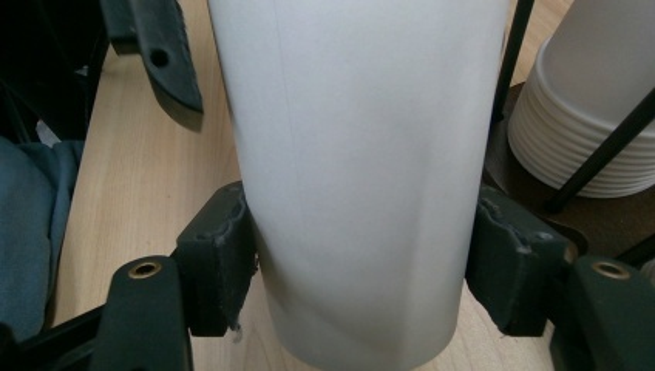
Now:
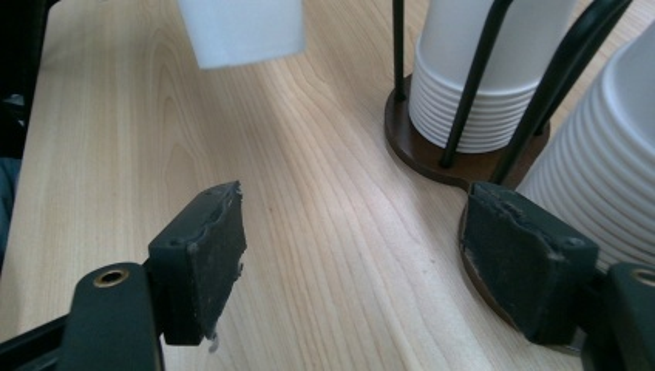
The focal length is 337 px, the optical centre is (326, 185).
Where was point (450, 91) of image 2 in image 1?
[582, 125]
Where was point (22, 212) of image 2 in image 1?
[80, 204]
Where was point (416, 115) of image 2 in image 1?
[519, 144]
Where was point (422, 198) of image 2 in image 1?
hidden
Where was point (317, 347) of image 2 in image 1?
out of view
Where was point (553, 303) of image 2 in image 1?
on the gripper
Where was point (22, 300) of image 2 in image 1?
[73, 300]
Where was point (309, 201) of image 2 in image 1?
hidden
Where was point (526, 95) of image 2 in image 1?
out of view
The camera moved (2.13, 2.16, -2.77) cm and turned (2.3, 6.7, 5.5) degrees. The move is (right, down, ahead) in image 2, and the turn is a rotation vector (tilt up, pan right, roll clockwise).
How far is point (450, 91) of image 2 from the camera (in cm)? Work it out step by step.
Match in image 1: (582, 125)
Lens distortion: small
Without the rotation = (582, 125) rotated by (-2.3, -6.7, -5.5) degrees = (518, 122)
Disparity in x = 518 − 450 = 68 px
Pixels from centre = 518 − 326 = 192 px
Depth = (focal length × move right − pixels from centre × move ahead) / disparity = (337 × 2.13 − 192 × (-2.77)) / 68 = (717.81 − (-531.84)) / 68 = 1249.65 / 68 = 18.4 cm
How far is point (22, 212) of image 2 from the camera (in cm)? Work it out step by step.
Match in image 1: (80, 204)
Lens distortion: small
Without the rotation = (80, 204) rotated by (-2.3, -6.7, -5.5) degrees = (16, 248)
Disparity in y = 248 − 212 = 36 px
Pixels from centre = 248 − 185 = 63 px
Depth = (focal length × move down − pixels from centre × move ahead) / disparity = (337 × 2.16 − 63 × (-2.77)) / 36 = (727.92 − (-174.51)) / 36 = 902.43 / 36 = 25.1 cm
